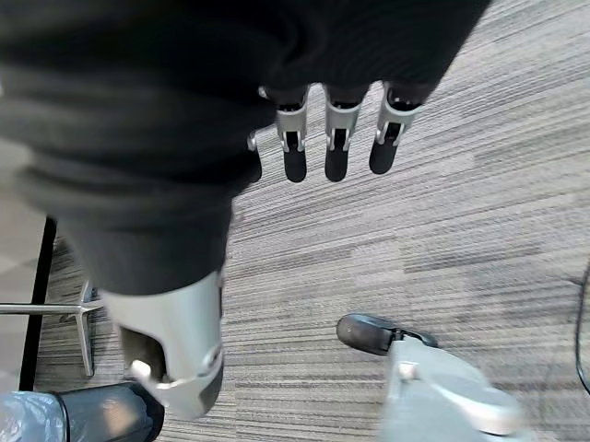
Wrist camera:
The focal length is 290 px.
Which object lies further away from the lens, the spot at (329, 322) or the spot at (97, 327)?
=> the spot at (97, 327)
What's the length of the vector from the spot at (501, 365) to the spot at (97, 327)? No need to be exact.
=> 1.21 m
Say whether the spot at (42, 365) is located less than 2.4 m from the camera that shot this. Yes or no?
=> yes
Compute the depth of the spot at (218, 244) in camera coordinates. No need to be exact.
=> 0.07 m
